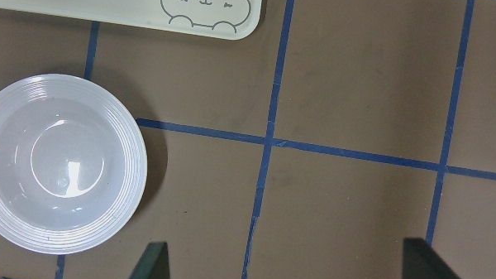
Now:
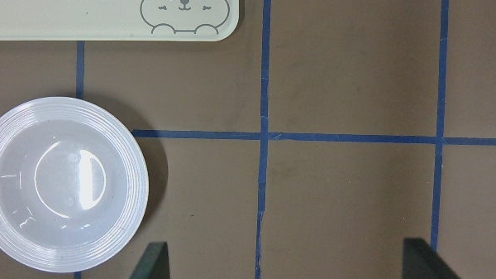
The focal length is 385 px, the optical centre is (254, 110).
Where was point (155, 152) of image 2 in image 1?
[156, 144]
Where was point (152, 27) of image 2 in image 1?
[170, 17]
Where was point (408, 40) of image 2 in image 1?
[424, 64]
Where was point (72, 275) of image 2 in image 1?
[56, 257]
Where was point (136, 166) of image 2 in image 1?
[136, 156]
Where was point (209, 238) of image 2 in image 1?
[200, 236]
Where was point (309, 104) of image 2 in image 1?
[318, 115]
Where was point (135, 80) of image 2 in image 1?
[146, 68]
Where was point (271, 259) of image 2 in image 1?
[259, 266]
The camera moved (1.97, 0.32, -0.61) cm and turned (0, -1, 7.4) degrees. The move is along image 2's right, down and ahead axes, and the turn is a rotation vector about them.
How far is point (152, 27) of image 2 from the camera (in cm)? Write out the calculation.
In image 1: (170, 17)
Lens distortion: small
Without the rotation = (170, 17) rotated by (0, 1, -7.4) degrees = (166, 28)
Disparity in x = 166 − 152 = 14 px
Pixels from centre = 166 − 254 = -88 px
Depth = (focal length × move right − pixels from centre × move ahead) / disparity = (385 × 1.97 − (-88) × (-0.61)) / 14 = (758.45 − 53.68) / 14 = 704.77 / 14 = 50.3 cm
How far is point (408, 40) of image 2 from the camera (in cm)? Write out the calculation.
In image 1: (424, 64)
Lens distortion: small
Without the rotation = (424, 64) rotated by (0, 1, -7.4) degrees = (425, 42)
Disparity in x = 425 − 408 = 17 px
Pixels from centre = 425 − 254 = 171 px
Depth = (focal length × move right − pixels from centre × move ahead) / disparity = (385 × 1.97 − 171 × (-0.61)) / 17 = (758.45 − (-104.31)) / 17 = 862.76 / 17 = 50.8 cm
